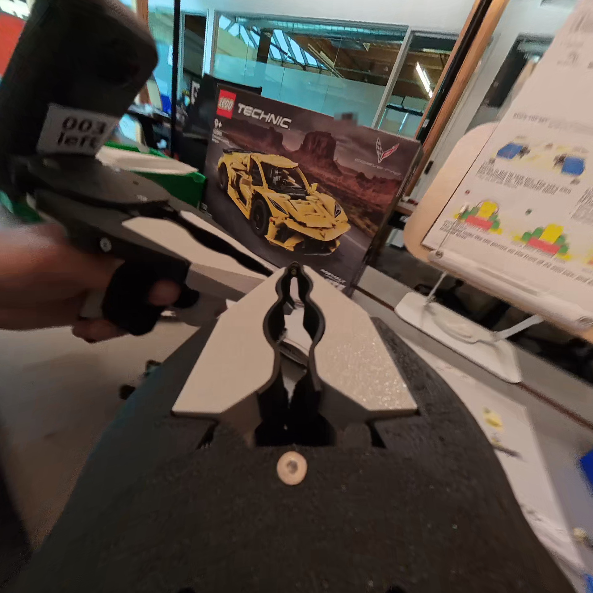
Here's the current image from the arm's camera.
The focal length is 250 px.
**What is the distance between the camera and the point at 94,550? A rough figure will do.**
4 cm

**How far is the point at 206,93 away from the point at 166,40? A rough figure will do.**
495 cm

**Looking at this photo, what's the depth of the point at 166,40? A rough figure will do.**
449 cm

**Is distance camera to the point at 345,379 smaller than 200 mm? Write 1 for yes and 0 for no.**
1

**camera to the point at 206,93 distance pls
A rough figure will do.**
144 cm

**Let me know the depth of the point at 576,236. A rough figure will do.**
34 cm

